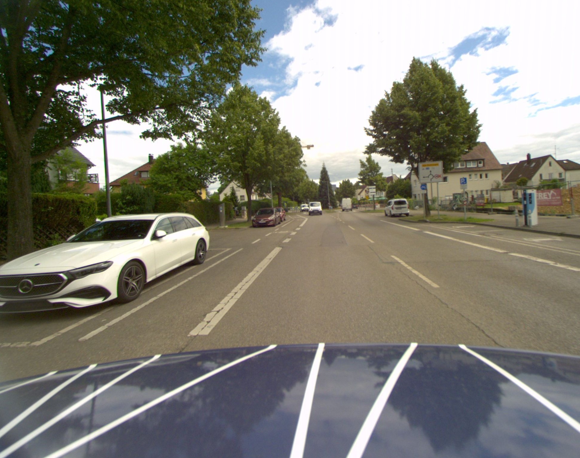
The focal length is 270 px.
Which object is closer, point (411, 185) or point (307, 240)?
point (307, 240)

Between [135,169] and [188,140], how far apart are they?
47.2 metres

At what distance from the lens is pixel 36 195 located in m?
19.8

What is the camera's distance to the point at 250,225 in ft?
78.0

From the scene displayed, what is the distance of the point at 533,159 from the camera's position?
1973 inches

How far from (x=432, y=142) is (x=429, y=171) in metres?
2.15

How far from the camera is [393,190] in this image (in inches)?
2396

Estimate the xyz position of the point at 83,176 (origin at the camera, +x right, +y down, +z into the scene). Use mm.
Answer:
(-16838, -4455, 24611)

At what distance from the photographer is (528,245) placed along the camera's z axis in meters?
8.30

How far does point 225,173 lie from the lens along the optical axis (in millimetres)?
22418

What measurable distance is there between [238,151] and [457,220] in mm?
17344

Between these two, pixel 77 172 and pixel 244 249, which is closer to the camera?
pixel 244 249

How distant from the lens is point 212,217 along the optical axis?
26.0 meters

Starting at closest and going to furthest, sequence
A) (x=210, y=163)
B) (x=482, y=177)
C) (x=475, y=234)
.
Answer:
(x=475, y=234) < (x=210, y=163) < (x=482, y=177)

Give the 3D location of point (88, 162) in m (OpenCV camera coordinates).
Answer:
(-20.52, -7.02, 30.60)

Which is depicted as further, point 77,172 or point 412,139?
point 77,172

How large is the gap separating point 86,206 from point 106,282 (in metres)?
9.82

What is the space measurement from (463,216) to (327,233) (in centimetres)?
1155

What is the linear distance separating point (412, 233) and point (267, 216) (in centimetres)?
1152

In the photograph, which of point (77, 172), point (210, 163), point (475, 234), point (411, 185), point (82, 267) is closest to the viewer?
point (82, 267)

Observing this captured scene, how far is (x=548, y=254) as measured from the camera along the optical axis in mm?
6863

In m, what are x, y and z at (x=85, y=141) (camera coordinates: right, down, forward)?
(-5.95, -2.61, 8.69)

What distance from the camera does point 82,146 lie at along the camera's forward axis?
8.63m
